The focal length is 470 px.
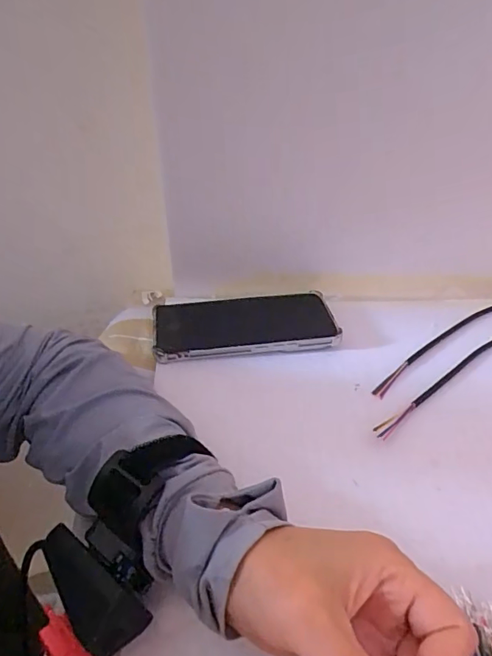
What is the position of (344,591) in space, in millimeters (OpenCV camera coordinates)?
(39, 103, 185)

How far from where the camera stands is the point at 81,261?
50.0 cm

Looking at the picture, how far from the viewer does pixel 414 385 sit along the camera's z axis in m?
0.38

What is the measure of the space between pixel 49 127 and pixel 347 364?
311 mm

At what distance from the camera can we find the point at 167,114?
0.34m

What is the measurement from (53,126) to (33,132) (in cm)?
1.9

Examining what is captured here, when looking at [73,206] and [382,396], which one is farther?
[73,206]

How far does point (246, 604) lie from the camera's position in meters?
0.19

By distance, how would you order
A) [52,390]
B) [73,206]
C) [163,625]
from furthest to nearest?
[73,206], [52,390], [163,625]

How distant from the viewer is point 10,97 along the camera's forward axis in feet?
1.16

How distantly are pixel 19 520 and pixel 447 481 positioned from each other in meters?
0.60

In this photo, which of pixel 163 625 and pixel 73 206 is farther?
pixel 73 206

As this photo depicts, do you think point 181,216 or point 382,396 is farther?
point 181,216

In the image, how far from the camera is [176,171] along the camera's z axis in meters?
0.40

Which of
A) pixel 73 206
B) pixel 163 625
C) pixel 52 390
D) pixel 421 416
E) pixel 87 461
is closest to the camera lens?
pixel 163 625

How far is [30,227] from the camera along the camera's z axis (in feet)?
1.51

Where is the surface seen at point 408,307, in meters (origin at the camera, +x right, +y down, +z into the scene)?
(0.164, -0.021, 0.474)

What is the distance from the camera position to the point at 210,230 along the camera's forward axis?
0.46m

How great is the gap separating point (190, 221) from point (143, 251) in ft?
0.22

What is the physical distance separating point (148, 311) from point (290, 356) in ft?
0.50

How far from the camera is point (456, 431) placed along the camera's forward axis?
35.0 centimetres

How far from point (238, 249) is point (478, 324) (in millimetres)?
242

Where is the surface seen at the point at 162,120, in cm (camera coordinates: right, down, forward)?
(-6.1, -15.2, 34.5)
